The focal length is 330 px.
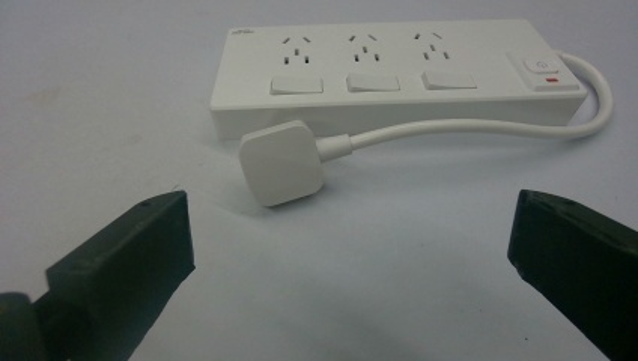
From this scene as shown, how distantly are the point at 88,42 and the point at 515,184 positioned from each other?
331mm

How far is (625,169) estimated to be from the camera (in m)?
0.181

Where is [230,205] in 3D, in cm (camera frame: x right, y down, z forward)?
(-4.5, 1.3, 16.9)

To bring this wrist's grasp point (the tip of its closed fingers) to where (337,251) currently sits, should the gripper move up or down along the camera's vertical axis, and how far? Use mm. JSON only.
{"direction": "down", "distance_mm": 27}

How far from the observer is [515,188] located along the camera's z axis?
174 mm

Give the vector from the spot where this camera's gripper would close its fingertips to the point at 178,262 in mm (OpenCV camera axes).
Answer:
(-45, 14, -29)

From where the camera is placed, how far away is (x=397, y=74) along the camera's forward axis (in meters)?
0.195

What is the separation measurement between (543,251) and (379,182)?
101 millimetres

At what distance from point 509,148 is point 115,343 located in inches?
8.06

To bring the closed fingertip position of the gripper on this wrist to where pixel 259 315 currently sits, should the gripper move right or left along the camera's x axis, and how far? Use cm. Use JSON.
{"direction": "left", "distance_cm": 3.3}

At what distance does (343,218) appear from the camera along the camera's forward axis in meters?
0.164

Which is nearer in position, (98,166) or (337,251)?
(337,251)

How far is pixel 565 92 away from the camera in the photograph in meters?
0.184

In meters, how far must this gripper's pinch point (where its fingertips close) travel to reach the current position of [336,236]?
0.050

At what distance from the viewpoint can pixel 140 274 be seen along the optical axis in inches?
2.71

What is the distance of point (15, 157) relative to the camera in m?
0.191

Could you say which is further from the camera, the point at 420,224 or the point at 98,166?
the point at 98,166

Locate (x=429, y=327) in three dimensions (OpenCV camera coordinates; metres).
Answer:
(0.045, 0.060, 0.132)

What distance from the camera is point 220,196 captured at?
173 mm

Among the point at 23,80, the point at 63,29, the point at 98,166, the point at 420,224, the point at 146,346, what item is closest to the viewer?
the point at 146,346

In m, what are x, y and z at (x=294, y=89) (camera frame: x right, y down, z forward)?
(-0.014, -0.051, 0.186)

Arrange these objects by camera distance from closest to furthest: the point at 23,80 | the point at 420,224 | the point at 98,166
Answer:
the point at 420,224 → the point at 98,166 → the point at 23,80

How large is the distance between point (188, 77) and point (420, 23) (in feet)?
0.558

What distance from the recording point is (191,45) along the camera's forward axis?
0.859ft

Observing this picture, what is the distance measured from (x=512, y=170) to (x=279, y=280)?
5.50 inches

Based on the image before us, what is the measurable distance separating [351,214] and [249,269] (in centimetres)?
5.6

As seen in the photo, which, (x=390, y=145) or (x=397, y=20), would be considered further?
(x=397, y=20)
